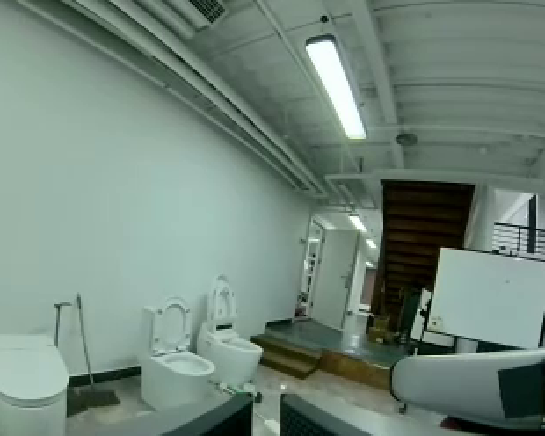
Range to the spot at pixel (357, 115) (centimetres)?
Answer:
Roughly 215.8 centimetres
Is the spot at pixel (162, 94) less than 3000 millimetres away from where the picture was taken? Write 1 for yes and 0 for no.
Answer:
1
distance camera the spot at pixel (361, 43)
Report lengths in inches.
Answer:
Roughly 73.8 inches
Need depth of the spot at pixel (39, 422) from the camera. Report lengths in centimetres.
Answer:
Roughly 63.4 centimetres
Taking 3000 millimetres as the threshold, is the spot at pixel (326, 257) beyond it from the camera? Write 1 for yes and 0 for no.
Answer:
1
